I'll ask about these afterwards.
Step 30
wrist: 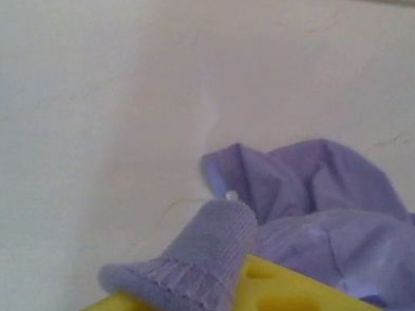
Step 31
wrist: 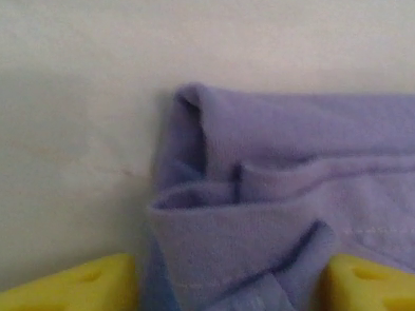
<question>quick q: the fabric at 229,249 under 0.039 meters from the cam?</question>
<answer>no</answer>
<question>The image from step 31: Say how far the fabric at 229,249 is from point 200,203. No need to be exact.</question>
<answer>0.01 meters</answer>
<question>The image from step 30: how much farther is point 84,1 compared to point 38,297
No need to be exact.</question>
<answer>0.12 meters</answer>
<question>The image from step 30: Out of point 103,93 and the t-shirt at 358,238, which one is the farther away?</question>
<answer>point 103,93</answer>
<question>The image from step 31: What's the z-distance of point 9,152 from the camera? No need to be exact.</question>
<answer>0.09 meters</answer>
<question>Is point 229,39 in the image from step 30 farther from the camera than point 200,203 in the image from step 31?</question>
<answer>yes</answer>
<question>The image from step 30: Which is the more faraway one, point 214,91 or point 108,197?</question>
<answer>point 214,91</answer>
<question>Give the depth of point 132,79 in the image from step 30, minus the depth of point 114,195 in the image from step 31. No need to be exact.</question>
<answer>0.34 meters</answer>
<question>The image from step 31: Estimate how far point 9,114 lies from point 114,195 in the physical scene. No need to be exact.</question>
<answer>0.03 meters</answer>
